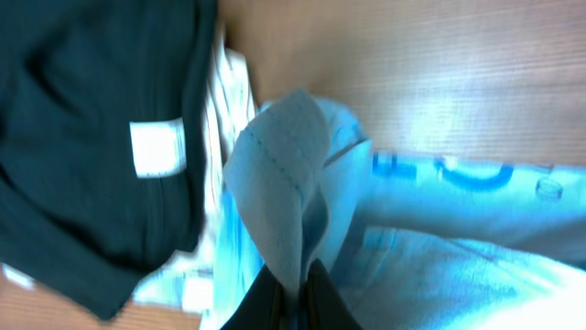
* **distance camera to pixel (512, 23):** 8 in.
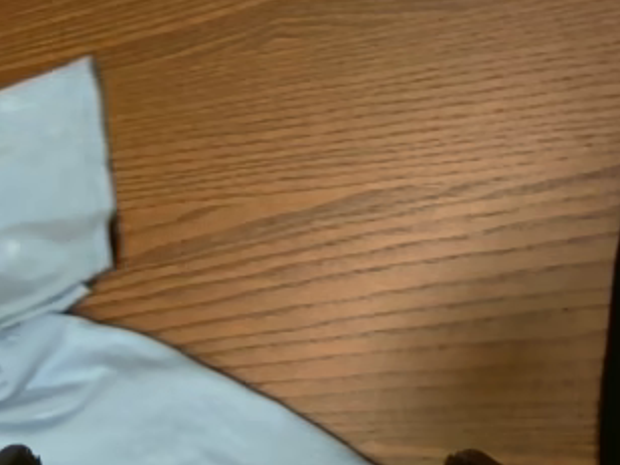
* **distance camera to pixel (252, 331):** 13 in.
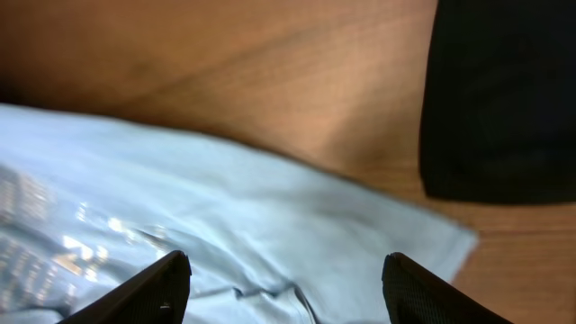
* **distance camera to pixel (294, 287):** 12 in.
